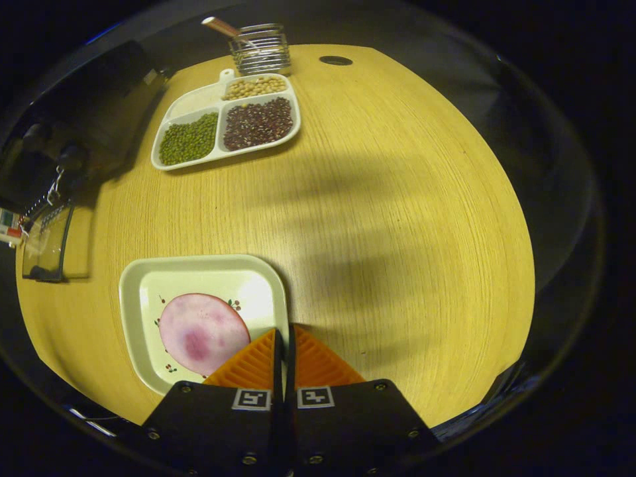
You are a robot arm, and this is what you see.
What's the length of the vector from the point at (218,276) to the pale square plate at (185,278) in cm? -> 3.1cm
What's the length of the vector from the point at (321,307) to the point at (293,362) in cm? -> 5.6cm
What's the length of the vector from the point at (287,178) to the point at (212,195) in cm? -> 6.6cm
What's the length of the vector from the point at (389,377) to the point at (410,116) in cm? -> 28.1cm
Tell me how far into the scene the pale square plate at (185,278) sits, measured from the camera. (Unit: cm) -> 14.5cm
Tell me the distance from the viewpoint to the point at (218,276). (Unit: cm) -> 14.6cm
